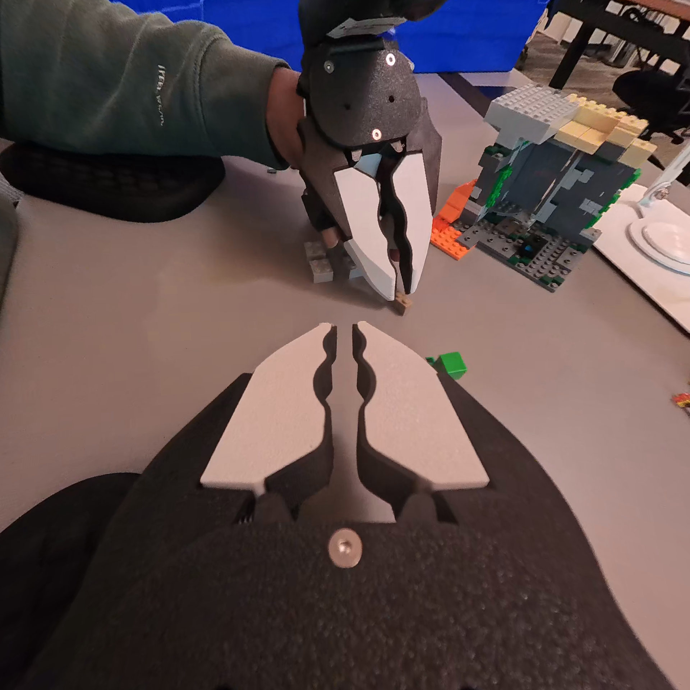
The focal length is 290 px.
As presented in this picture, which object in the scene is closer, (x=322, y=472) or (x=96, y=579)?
(x=96, y=579)

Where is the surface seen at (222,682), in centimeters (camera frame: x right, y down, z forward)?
(-1.6, 4.3, 3.7)

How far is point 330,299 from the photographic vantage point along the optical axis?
0.746ft

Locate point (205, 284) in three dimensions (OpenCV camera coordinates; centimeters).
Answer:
(-10.8, -4.7, 22.4)

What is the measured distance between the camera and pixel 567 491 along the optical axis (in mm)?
168

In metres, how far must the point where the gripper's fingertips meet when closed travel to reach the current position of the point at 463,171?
0.33

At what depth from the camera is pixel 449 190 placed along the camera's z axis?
12.91 inches

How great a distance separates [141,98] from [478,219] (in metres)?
0.30

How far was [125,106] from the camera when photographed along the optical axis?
8.80 inches

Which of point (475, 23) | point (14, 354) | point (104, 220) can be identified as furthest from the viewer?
point (475, 23)

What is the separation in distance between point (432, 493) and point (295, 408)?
4.1cm

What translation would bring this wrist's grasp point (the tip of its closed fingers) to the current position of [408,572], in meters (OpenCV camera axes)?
(0.010, 0.045, -0.097)

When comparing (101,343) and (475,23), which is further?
(475,23)

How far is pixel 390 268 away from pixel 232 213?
0.17m

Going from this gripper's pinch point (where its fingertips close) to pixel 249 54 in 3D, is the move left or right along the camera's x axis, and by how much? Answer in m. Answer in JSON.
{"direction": "left", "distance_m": 0.067}

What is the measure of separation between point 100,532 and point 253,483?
0.12 meters

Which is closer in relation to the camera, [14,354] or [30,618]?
[30,618]

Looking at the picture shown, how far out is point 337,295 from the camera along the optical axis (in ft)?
0.76

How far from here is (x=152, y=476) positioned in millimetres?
65

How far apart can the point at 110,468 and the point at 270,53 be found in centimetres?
48.6

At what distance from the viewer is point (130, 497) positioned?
2.39 inches

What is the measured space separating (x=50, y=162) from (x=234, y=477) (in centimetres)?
35.4

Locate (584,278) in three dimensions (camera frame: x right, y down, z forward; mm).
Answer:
(223, -62, 270)

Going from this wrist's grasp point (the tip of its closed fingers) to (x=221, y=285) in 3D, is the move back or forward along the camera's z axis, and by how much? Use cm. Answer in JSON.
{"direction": "forward", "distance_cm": 8.1}

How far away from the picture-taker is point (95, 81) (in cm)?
21.8

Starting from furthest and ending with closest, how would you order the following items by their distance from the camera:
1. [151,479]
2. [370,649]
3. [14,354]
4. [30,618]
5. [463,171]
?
[463,171], [14,354], [30,618], [151,479], [370,649]

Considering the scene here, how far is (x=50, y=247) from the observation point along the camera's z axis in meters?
0.23
